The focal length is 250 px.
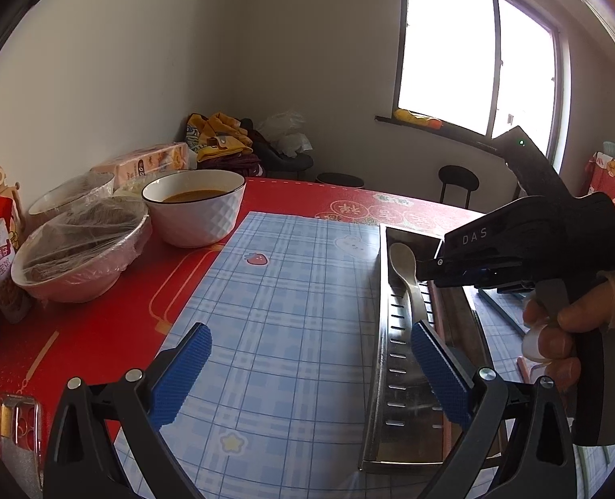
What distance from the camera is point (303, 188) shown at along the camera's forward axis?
0.535 metres

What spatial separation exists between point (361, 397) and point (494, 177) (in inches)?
61.75

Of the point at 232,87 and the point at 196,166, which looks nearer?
the point at 196,166

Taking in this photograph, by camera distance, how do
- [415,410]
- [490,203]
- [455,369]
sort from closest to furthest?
1. [455,369]
2. [415,410]
3. [490,203]

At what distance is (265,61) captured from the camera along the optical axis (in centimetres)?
96.7

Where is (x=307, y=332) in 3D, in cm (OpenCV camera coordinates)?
(0.0, 7.1, 20.5)

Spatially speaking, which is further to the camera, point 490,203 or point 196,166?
point 490,203

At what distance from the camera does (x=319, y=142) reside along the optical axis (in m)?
1.165

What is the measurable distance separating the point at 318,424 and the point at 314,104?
4.121ft

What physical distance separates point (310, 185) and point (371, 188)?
2.601 ft

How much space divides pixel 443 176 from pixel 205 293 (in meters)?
1.296

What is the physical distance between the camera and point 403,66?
99.5 centimetres

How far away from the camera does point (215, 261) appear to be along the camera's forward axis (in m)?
0.279

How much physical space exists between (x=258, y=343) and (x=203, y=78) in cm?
106.5

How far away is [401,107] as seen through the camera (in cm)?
115.0

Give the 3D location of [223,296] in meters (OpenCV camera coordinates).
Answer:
(-0.083, 0.046, 0.233)

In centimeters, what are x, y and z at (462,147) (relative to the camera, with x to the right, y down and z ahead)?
(85.4, -56.8, 109.3)

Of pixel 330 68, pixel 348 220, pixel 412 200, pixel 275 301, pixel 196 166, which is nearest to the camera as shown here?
pixel 275 301

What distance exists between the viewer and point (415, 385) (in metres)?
0.159

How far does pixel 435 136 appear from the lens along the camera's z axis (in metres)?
1.088

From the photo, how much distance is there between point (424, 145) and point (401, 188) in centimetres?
27.5

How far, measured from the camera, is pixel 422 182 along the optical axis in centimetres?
121.2
